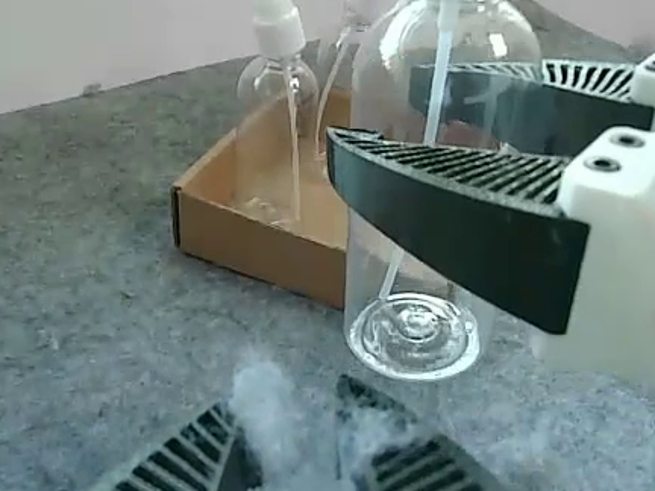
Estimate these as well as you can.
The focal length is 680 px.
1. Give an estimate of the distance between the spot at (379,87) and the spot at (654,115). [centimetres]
Close to 6 centimetres.
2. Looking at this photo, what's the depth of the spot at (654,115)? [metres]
That's 0.14 metres.
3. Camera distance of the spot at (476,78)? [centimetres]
15 centimetres from the camera.
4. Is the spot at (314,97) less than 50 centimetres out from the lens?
Yes.
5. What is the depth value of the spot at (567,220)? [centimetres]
Around 11 centimetres.
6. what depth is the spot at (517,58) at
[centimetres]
The camera is 15 centimetres from the spot at (517,58).
